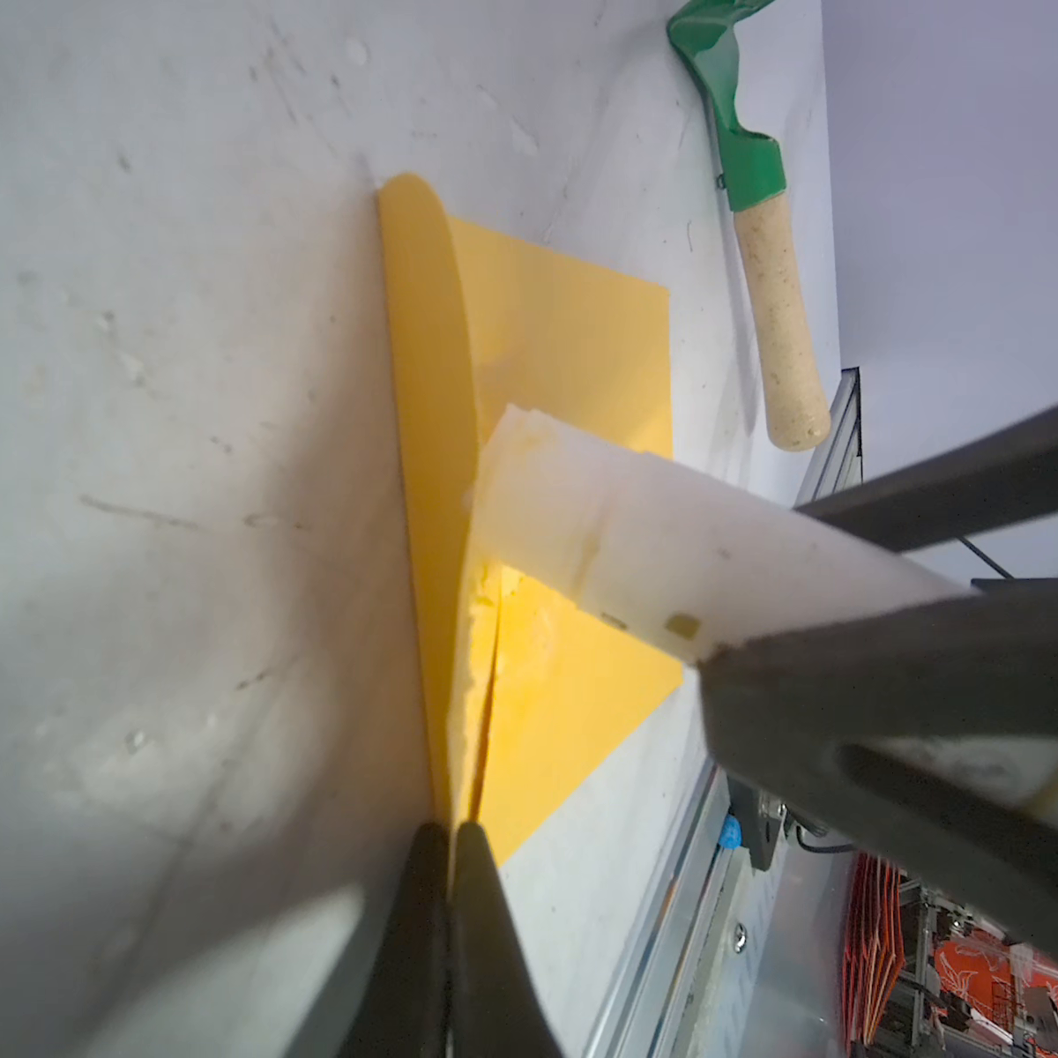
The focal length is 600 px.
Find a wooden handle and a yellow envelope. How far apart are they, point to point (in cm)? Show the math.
Wooden handle: at (794, 398), depth ≈ 22.6 cm
Yellow envelope: at (541, 711), depth ≈ 12.2 cm
Difference across the image ≈ 13.8 cm
Depth difference = 22.6 − 12.2 = 10.4 cm
Straight-line distance = √(difference across the image² + depth difference²) = √(13.8² + 10.4²) = 17.3 cm
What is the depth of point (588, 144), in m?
0.136
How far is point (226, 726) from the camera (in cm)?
7.1
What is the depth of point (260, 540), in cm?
7.3
